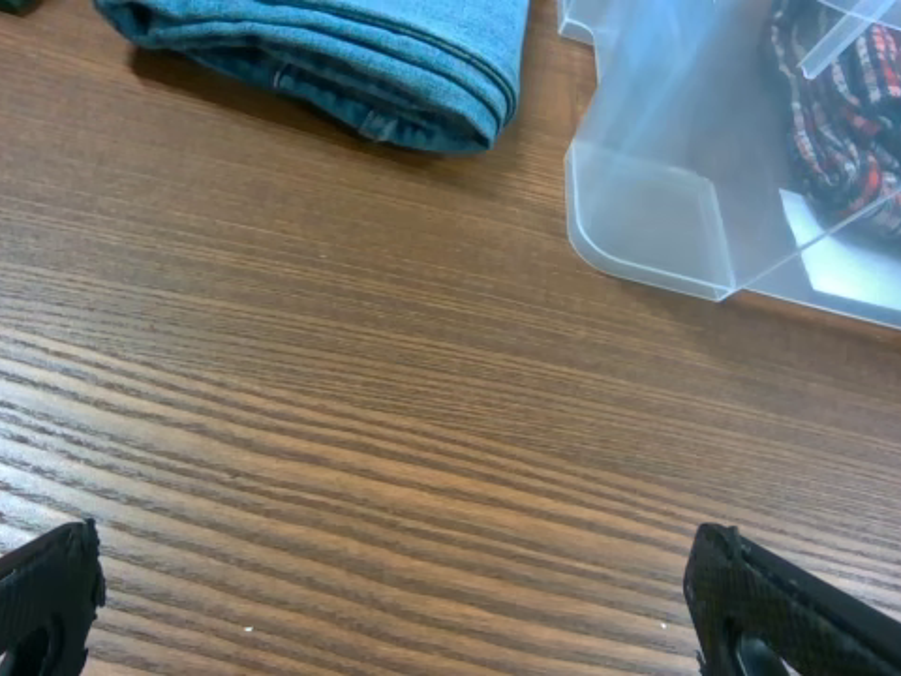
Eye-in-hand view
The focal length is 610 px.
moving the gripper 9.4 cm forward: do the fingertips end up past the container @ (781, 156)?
No
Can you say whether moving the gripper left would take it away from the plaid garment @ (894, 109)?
Yes
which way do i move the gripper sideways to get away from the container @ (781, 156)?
Left
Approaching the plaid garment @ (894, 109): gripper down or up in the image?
Up
